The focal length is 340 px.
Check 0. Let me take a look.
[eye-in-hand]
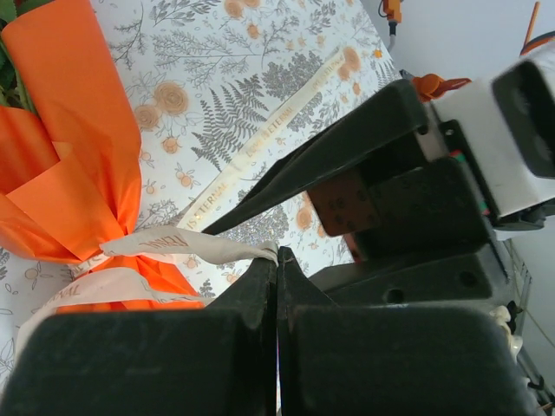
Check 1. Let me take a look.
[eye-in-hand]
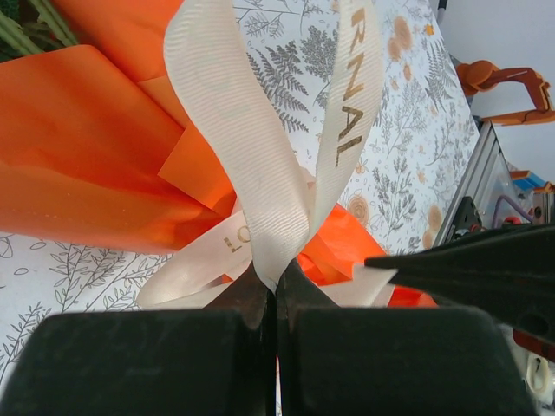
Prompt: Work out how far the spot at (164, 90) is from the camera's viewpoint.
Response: 174 mm

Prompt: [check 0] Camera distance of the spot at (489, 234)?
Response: 138 mm

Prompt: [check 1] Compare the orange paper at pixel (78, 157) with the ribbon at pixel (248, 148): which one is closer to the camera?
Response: the ribbon

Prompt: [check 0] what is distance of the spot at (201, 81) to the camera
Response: 424 mm

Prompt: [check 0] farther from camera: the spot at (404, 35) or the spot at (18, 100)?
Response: the spot at (404, 35)

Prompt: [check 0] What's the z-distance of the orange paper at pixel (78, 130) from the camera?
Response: 281 mm

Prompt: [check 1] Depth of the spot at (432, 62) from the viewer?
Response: 524 mm

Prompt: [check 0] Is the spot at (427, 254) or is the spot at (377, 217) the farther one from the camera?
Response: the spot at (377, 217)

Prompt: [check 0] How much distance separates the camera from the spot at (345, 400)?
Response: 29 mm

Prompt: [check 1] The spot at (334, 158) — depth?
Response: 98 mm

